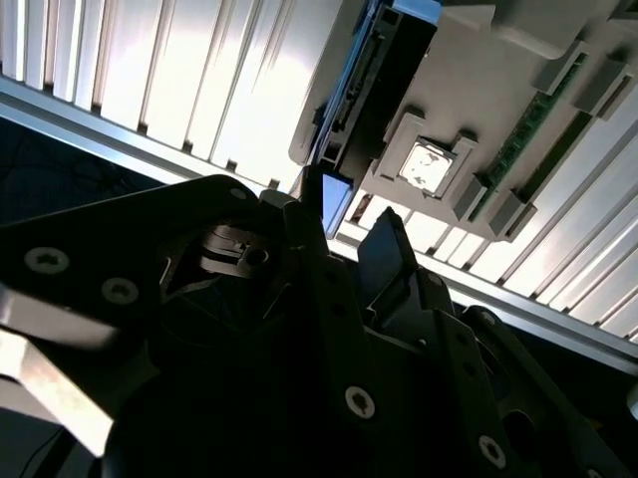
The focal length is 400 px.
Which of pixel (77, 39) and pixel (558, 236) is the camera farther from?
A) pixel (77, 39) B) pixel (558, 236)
B
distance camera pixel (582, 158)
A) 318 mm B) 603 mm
A
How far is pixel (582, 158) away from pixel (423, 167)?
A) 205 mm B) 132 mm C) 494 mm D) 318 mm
B
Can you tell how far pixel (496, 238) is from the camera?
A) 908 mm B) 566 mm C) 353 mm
C
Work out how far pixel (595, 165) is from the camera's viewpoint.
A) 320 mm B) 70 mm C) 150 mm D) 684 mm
A
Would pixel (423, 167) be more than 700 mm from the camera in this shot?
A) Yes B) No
B
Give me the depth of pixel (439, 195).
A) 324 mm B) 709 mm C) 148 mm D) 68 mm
A
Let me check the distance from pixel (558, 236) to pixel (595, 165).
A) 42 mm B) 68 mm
B
